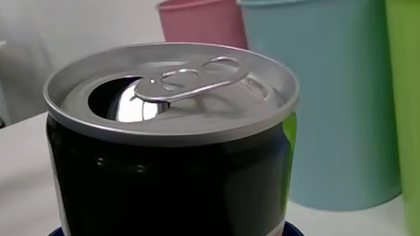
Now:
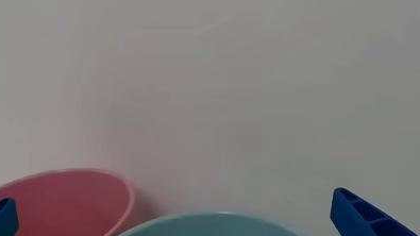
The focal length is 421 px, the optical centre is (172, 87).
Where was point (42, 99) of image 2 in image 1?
out of view
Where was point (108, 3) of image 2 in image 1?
out of view
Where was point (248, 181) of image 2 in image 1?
out of view
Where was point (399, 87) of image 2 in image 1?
out of view
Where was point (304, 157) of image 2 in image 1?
out of view
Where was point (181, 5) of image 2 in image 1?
out of view
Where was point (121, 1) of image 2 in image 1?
out of view
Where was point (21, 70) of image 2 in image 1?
out of view
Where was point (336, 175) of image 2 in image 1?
out of view
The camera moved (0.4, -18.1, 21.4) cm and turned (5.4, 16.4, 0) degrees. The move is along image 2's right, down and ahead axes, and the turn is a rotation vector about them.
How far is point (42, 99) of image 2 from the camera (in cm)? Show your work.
In image 1: out of view, so can't triangulate
Depth ≈ 48.0 cm
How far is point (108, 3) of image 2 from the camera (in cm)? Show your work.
In image 1: out of view, so can't triangulate
Depth ≈ 36.6 cm
